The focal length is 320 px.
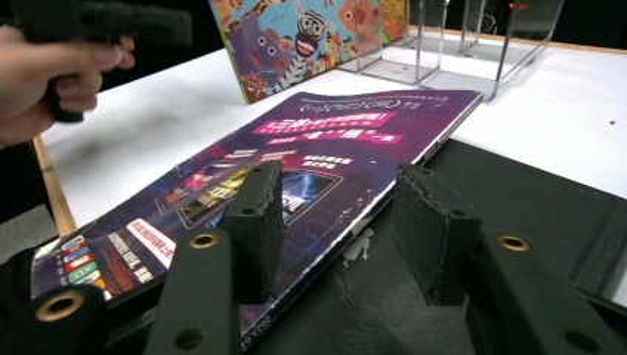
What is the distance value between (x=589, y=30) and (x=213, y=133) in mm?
1721

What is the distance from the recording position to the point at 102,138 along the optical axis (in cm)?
35.8

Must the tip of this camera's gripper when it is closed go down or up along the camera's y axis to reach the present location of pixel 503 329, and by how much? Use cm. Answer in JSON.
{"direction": "down", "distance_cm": 2.0}

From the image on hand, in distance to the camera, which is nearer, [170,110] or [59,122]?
[59,122]

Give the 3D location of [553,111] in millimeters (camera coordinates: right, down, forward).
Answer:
(208, -57, 275)

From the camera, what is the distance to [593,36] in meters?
1.336

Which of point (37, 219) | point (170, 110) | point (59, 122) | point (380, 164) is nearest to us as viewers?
point (380, 164)

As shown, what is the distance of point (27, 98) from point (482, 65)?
43.6cm

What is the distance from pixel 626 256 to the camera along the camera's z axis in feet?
0.427

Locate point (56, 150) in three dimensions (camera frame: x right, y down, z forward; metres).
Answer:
(-0.283, -0.030, 0.353)

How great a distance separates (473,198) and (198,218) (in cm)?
14.4

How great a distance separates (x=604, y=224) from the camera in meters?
0.138

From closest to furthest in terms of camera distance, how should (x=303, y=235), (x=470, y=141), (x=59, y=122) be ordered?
(x=303, y=235) → (x=470, y=141) → (x=59, y=122)

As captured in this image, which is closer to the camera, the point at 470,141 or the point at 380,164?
the point at 380,164

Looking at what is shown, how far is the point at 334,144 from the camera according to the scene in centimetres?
20.5

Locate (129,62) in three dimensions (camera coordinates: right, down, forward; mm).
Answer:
(-175, -109, 305)

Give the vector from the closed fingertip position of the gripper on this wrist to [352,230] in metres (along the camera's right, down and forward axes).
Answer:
(0.009, 0.017, 0.032)

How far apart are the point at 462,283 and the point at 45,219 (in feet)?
5.334

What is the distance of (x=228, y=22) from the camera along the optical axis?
1.077 ft

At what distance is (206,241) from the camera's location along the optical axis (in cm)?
7.2

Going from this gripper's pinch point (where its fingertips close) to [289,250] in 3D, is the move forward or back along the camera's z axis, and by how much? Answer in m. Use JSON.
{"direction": "forward", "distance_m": 0.028}

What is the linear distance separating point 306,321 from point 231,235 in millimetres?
67

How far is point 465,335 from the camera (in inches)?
4.37

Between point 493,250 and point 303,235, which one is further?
point 303,235

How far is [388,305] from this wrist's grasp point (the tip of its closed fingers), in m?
0.049

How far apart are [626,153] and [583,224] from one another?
0.453 feet

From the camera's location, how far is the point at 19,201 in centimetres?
118.9
